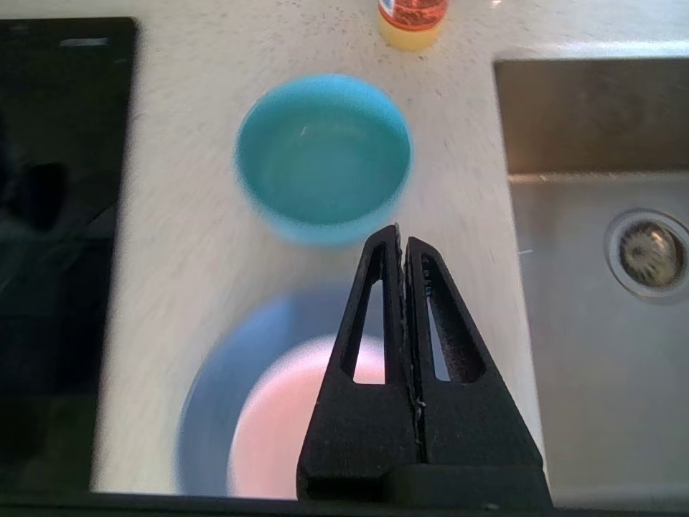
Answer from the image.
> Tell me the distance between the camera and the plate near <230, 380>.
Around 10.4 inches
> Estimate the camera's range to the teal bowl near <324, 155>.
Around 12.3 inches
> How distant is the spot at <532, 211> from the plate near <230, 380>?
Around 17.4 inches
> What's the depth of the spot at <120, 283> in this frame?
Around 11.3 inches
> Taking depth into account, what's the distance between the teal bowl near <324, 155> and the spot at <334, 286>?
Around 3.5 inches
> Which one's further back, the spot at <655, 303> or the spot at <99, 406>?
The spot at <655, 303>
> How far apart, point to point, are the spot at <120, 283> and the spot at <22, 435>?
Around 3.9 inches
